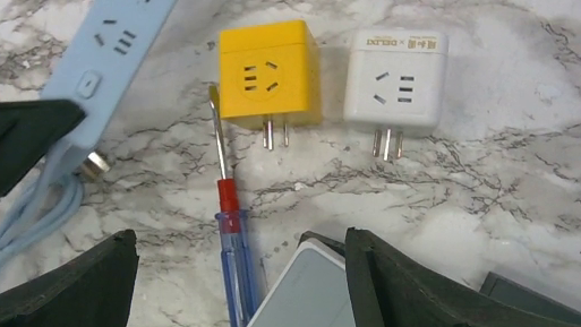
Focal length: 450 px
As a shutter curtain closes across the frame starting from the right, which is hidden last, the plug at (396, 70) or the socket strip? Format: JSON
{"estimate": "the socket strip"}
To bring the plug horizontally closer to the socket strip, is moving it leftward in the image the wrong way? Format: JSON
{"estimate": "no"}
